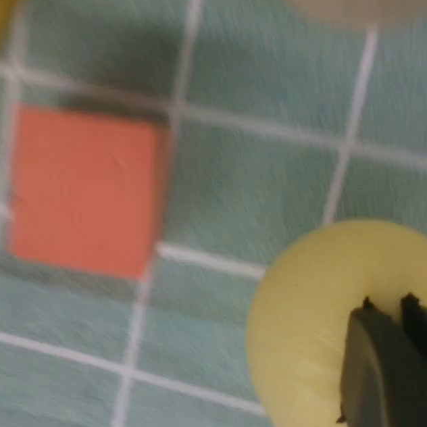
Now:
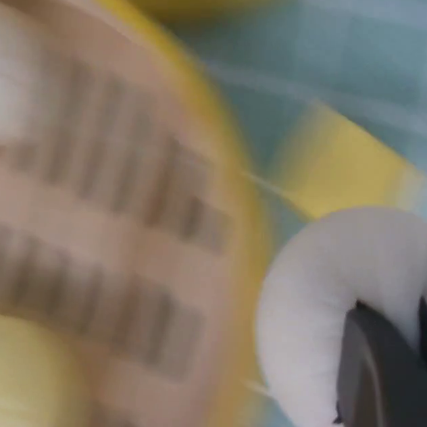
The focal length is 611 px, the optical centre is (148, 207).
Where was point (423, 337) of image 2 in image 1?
on the gripper
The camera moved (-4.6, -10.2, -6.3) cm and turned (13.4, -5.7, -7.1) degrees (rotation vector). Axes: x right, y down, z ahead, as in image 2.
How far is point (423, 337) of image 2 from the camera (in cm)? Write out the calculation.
Match in image 1: it moves with the camera, so can't triangulate
Estimated depth ≈ 10.2 cm
